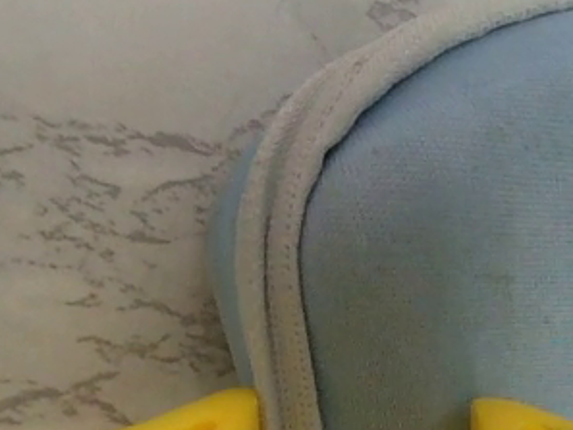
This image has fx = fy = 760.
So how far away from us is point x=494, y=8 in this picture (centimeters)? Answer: Approximately 10.6 cm
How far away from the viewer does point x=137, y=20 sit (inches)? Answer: Approximately 3.7 in
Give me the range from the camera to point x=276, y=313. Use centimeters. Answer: Approximately 8.9 cm
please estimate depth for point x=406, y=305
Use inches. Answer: Approximately 3.7 in
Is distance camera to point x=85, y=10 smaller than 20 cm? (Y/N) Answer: Y
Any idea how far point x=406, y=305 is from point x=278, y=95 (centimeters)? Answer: Approximately 3.4 cm
